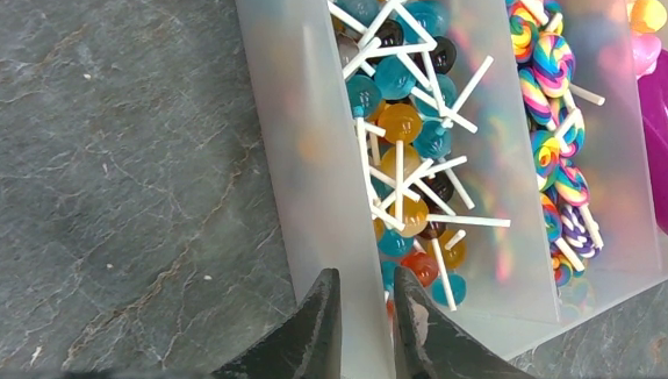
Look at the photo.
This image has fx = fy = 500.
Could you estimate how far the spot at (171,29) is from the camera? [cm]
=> Depth: 16.9 cm.
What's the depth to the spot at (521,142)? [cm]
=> I'd say 17.2 cm.
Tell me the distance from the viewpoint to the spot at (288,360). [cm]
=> It's roughly 8.0 cm from the lens.
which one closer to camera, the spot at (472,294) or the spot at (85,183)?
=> That's the spot at (85,183).
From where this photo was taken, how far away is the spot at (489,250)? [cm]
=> Depth: 18.4 cm.
